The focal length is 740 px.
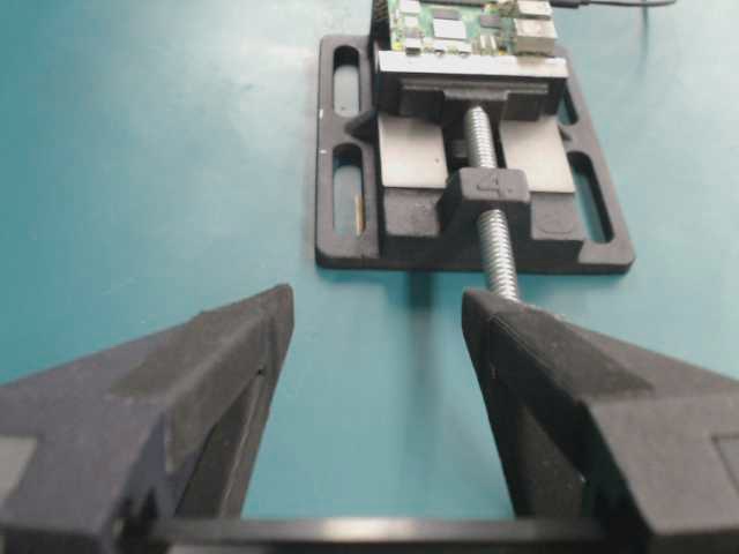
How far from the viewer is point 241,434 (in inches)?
5.31

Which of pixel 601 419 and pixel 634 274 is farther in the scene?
pixel 634 274

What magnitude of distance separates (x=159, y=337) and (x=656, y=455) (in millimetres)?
77

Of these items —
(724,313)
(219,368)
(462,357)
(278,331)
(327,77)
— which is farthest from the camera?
(327,77)

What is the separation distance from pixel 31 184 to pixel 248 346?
0.310m

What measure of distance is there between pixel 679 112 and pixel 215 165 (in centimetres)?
29.5

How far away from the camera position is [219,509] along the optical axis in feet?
0.407

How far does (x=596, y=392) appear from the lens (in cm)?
9.5

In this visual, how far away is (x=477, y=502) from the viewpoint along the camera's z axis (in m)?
0.297

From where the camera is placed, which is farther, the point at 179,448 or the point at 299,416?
the point at 299,416

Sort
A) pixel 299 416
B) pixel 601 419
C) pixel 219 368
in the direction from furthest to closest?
1. pixel 299 416
2. pixel 219 368
3. pixel 601 419

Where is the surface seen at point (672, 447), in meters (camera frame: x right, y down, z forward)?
(0.038, 0.021, 0.088)

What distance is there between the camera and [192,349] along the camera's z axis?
0.376 ft

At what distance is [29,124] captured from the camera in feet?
1.380

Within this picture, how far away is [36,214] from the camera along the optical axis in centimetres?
37.7

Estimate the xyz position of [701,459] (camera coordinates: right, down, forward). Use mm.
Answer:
(41, 23, 88)

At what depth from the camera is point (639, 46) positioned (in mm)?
513

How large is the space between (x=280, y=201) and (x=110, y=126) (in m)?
0.115

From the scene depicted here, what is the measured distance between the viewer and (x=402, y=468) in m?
0.304

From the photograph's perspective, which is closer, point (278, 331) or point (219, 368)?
point (219, 368)

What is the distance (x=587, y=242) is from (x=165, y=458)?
0.321 metres

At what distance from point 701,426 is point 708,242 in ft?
1.128

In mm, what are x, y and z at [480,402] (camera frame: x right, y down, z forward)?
(55, 58, 326)
